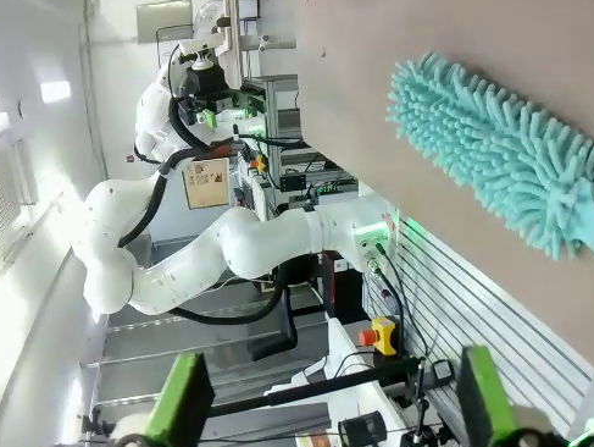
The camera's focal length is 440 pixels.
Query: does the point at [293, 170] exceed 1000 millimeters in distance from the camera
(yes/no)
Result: Yes.
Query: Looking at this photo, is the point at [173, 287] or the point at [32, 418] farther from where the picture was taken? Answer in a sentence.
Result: Seen from the camera, of the point at [173, 287] and the point at [32, 418] the further one is the point at [32, 418].
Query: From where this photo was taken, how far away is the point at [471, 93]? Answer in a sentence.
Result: The point at [471, 93] lies at roughly 380 millimeters from the camera.
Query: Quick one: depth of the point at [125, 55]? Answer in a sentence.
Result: The point at [125, 55] is at a depth of 5641 millimeters.
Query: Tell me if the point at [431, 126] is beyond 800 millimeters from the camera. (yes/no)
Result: No.
